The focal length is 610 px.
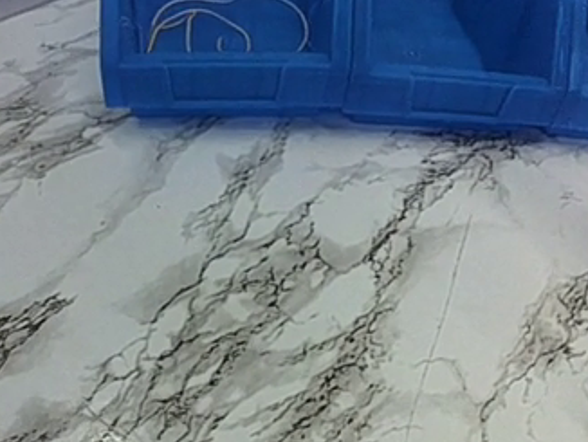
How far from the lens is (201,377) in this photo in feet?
0.924

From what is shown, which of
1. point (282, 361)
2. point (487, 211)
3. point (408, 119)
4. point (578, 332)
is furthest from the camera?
point (408, 119)

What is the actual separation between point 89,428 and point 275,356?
96 millimetres

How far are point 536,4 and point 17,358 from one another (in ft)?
1.315

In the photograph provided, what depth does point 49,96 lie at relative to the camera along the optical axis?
41.9 centimetres

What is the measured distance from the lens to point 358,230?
0.354 metres

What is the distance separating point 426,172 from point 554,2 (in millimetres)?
149

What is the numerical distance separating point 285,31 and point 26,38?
0.221 metres

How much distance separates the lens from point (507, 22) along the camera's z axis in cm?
44.4

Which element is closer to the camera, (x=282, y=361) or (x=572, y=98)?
(x=282, y=361)

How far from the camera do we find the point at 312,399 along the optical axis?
27.9 centimetres

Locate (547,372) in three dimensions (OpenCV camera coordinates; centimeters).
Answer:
(13.5, 7.9, 29.8)

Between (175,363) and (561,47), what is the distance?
0.315m

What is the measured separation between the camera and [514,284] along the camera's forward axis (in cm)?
33.7

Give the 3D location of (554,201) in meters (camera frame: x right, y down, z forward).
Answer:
(0.177, -0.015, 0.389)

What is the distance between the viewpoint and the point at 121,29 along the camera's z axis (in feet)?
1.165

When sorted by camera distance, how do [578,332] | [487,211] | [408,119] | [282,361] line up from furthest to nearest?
[408,119], [487,211], [578,332], [282,361]

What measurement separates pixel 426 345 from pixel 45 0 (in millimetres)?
481

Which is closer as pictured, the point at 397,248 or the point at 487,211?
the point at 397,248

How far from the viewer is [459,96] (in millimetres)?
389

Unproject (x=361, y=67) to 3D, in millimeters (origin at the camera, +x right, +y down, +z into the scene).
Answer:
(41, -94, 366)

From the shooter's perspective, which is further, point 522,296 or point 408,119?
point 408,119

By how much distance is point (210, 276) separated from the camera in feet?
1.059
